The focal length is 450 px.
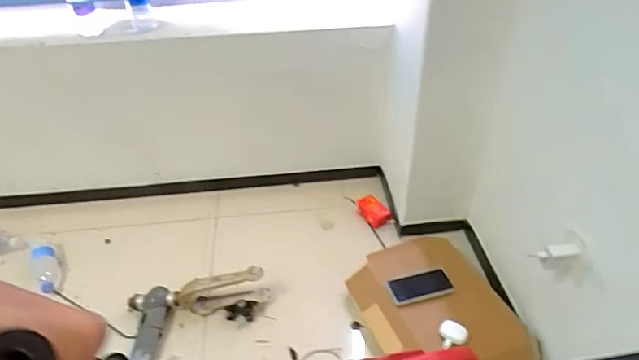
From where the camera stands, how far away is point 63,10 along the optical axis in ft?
4.411

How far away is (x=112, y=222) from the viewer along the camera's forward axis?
4.922 feet

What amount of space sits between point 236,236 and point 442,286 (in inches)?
25.73

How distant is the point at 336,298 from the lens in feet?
4.035

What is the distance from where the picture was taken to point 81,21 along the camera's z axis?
1.353 m

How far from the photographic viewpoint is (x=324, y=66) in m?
1.444

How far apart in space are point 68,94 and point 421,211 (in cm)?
112.5

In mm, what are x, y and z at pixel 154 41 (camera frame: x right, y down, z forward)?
(-473, -396, 1306)

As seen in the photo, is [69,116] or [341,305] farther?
[69,116]

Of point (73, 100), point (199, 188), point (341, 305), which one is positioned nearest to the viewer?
point (341, 305)

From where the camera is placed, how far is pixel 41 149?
1.494 metres

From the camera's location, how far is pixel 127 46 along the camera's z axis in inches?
51.65

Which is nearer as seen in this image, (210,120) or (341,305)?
(341,305)

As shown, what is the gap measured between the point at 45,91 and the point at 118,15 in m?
0.346

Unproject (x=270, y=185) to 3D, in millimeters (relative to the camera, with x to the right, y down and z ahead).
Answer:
(-177, 19, 1636)

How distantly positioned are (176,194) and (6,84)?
1.975ft

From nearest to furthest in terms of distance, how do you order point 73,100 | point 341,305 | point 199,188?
point 341,305, point 73,100, point 199,188

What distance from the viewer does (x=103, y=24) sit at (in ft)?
4.397

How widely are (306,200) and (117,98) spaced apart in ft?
2.224

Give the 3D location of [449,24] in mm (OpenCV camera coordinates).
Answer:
(303, -362, 1058)

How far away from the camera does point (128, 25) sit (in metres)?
1.306

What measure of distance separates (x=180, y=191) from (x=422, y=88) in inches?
35.80
